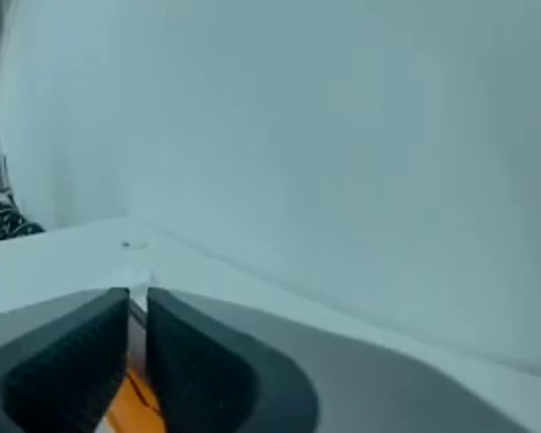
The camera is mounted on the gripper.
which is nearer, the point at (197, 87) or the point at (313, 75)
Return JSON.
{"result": "point at (313, 75)"}

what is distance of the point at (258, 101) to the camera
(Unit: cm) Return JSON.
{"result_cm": 40.3}

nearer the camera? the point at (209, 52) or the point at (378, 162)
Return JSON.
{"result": "point at (378, 162)"}

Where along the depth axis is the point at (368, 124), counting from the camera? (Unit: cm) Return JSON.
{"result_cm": 33.4}

